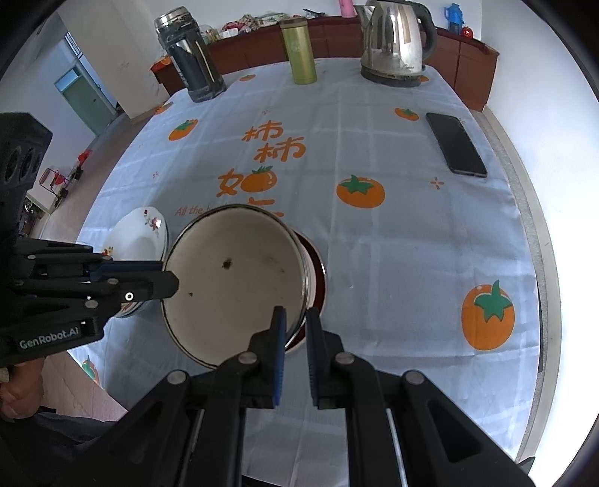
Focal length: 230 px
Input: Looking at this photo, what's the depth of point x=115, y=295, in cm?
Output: 9.1
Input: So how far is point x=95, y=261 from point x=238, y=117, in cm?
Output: 44.9
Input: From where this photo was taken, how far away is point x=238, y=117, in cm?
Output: 43.4
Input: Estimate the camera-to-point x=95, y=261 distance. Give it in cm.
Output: 11.5
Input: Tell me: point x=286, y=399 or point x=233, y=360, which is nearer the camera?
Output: point x=233, y=360
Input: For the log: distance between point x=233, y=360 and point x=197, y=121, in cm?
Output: 60.1
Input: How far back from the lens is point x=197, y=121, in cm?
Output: 47.9
